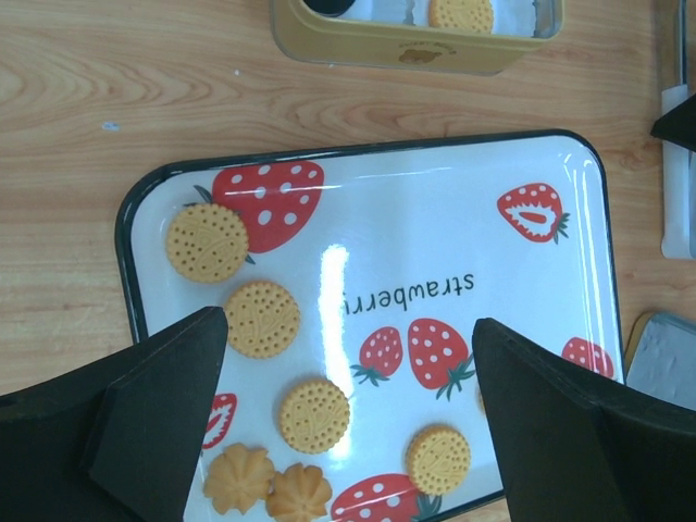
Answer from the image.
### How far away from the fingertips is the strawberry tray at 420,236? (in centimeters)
19.6 cm

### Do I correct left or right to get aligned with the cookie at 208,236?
left

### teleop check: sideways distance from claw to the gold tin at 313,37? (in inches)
left 1.0 in

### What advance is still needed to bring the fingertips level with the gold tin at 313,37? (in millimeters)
202 mm

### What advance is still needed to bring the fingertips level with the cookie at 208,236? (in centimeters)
10.9 cm

